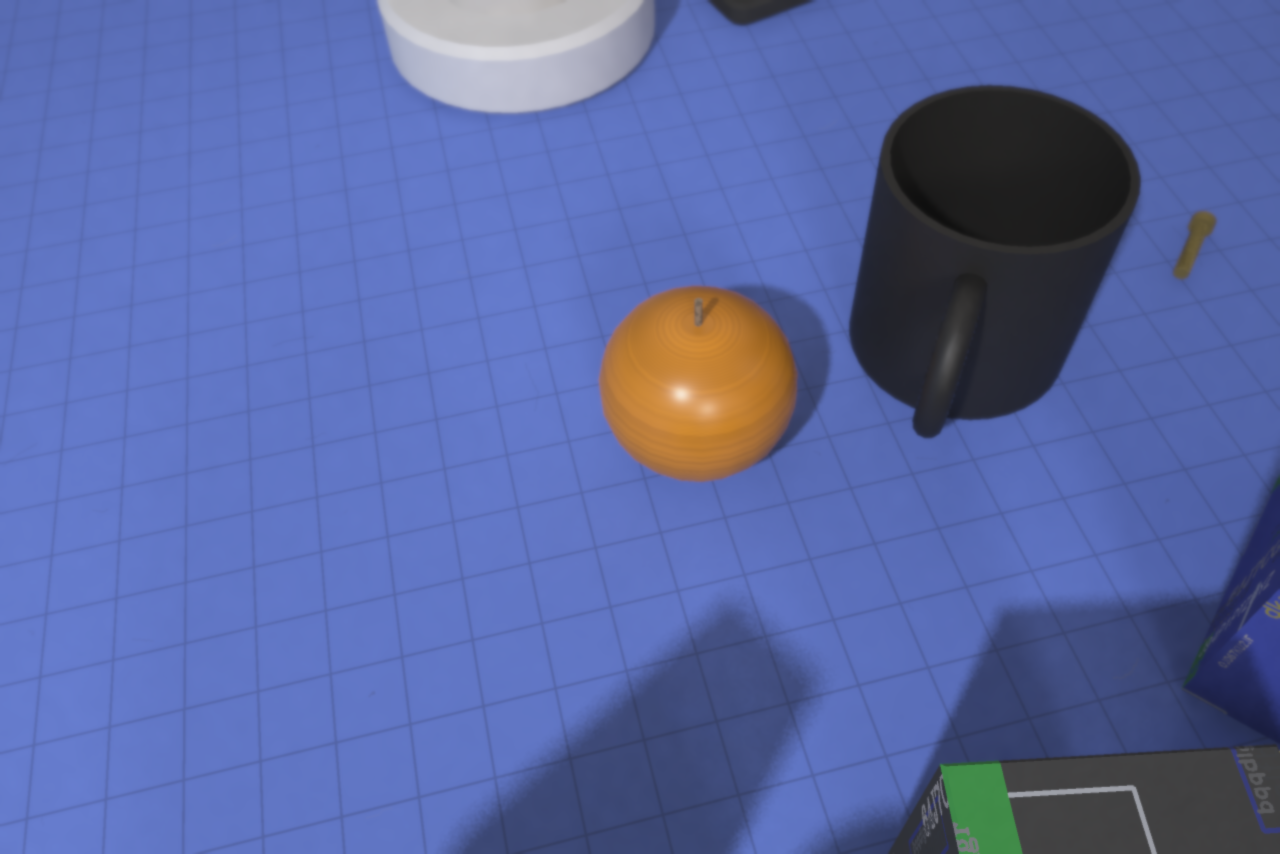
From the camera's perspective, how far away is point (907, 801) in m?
0.30

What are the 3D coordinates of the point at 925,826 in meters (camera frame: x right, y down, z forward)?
(0.060, 0.084, 0.223)

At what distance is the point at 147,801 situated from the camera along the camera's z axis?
0.31m

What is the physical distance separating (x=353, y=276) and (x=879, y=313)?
0.21 m

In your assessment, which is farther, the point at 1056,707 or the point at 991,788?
the point at 1056,707

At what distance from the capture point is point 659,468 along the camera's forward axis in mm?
341

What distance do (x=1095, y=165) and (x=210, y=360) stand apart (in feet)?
1.06

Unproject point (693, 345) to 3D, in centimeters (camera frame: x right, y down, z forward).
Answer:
(1.6, -2.5, 32.3)

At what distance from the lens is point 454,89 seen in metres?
0.48

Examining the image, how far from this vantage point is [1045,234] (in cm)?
38.5

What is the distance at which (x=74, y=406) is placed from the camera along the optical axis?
39.5 cm

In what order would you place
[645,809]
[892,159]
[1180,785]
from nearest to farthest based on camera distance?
1. [1180,785]
2. [645,809]
3. [892,159]

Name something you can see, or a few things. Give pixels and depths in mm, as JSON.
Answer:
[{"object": "bolt", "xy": [1194, 242], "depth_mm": 412}]

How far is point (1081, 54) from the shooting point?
0.49 m

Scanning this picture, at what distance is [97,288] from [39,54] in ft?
0.58

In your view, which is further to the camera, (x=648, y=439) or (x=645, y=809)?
(x=648, y=439)

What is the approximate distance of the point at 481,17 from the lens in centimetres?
47.0

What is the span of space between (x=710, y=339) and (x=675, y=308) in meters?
0.02
